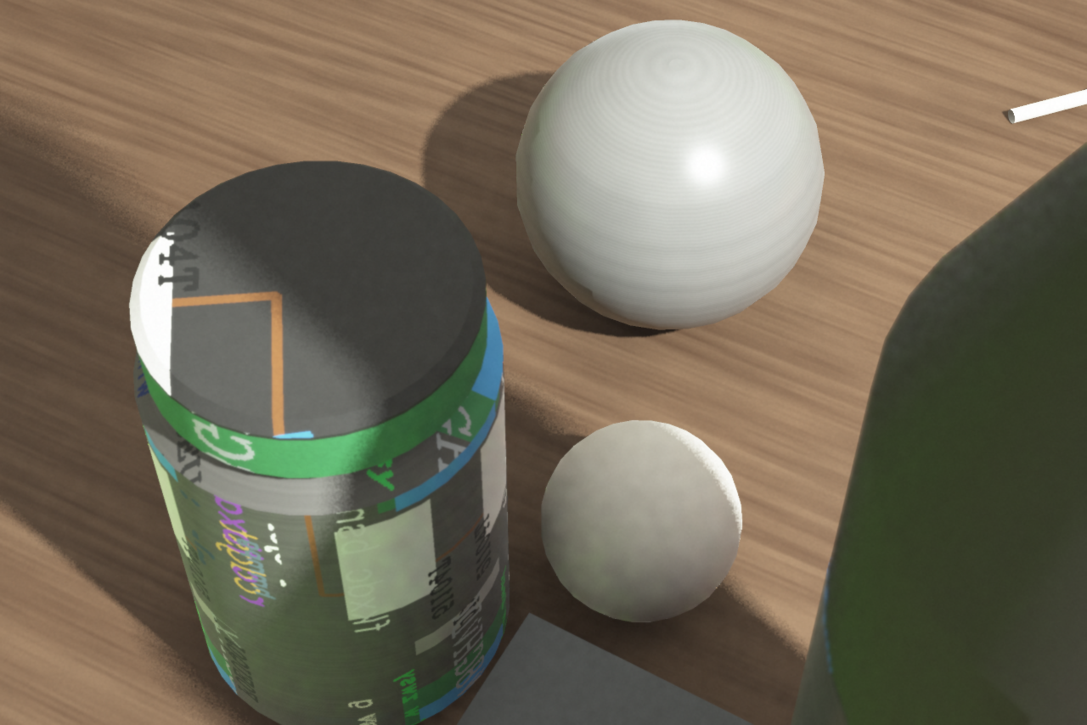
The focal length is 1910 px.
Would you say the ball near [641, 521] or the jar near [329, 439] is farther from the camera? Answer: The ball.
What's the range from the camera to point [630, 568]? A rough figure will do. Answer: Around 36cm.
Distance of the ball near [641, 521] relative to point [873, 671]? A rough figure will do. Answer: Around 16cm.
